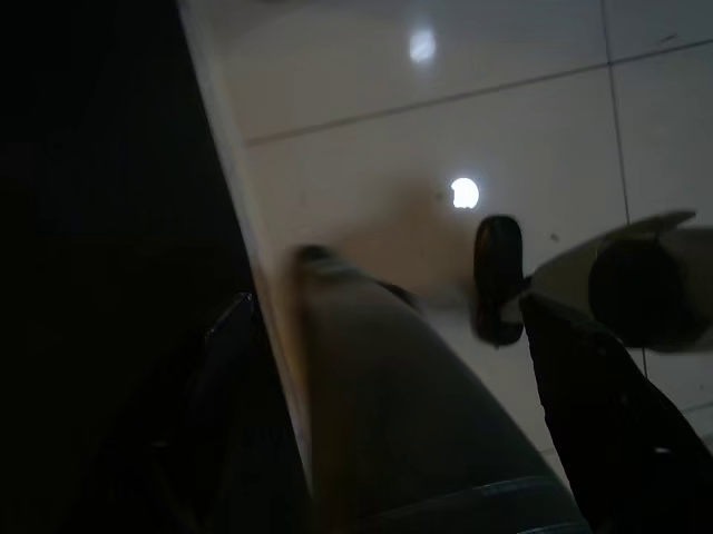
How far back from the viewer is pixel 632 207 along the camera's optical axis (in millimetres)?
659

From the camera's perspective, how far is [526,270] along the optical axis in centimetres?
64.8

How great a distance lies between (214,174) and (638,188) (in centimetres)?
59.5

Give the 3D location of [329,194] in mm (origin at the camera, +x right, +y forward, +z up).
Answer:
(-41, 598, 95)

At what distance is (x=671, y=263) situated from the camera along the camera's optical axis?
307mm

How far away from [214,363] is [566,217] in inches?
25.60

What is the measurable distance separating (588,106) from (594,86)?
0.03m

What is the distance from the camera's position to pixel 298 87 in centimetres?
57.4

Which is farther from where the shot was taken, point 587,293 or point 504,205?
point 504,205

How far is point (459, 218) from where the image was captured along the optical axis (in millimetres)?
624

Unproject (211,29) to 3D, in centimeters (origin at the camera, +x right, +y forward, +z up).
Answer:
(-18.4, 55.6, 29.2)

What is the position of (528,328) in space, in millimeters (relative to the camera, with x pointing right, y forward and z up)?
(40, 108, -15)

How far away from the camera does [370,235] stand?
2.009 ft

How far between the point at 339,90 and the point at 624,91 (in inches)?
15.74

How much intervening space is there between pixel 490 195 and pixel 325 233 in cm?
23.2

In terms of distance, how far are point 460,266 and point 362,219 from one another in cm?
15.2

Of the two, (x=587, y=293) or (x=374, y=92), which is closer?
(x=587, y=293)

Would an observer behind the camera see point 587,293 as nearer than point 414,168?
Yes

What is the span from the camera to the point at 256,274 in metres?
0.60

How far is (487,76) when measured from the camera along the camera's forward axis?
0.60 metres

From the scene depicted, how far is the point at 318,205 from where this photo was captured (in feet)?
1.96
